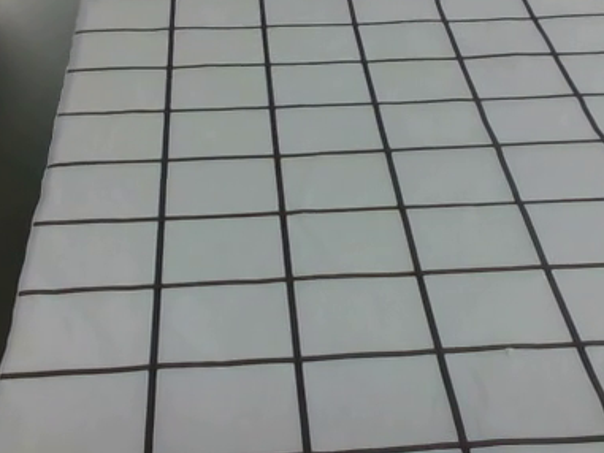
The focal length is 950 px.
Looking through the camera, the spot at pixel (503, 83) is about 48 cm away.
Compared with the spot at pixel (558, 399), the spot at pixel (286, 10) is farther from the lens by 22 cm.
Relative to the camera, the spot at pixel (313, 217) sits at a depth of 40 cm.
From the look of it, the spot at pixel (181, 323) is 35 cm from the camera.
The spot at pixel (138, 396) lies at roughly 33 cm from the camera.
Relative to the camera, the spot at pixel (588, 186) sits at a depth of 42 cm.
